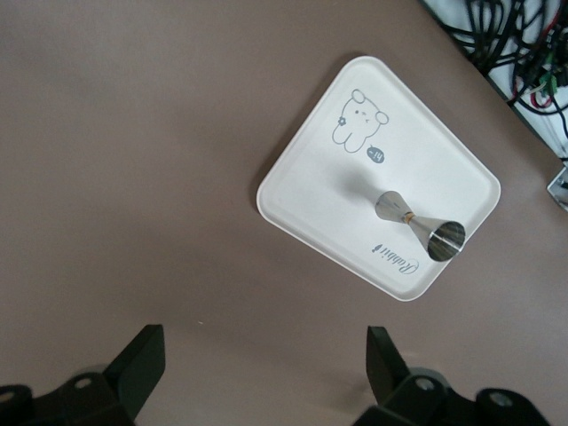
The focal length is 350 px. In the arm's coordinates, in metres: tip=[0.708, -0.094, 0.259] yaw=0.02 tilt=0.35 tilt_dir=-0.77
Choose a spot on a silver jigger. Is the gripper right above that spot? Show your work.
Silver jigger: at (442, 237)
Where the gripper would land: (222, 200)
Gap right in the picture ~ 0.213 m
Gap up in the picture ~ -0.027 m
Picture right, in the arm's axes = (cos(yaw), sin(yaw)) = (cos(0.02), sin(0.02)) = (1.000, 0.020)
Picture up, in the arm's axes = (-sin(yaw), cos(yaw)) = (-0.020, 1.000)
Move = gap right * picture right + gap up * picture up = 0.213 * (1.000, 0.020) + (-0.027) * (-0.020, 1.000) = (0.214, -0.023) m
Target = tip + move = (0.708, -0.094) + (0.214, -0.023) = (0.922, -0.117) m
Length of the move = sqrt(0.214**2 + (-0.023)**2) = 0.215 m
Lined up (within 0.02 m)? 0.215 >= 0.02, so no
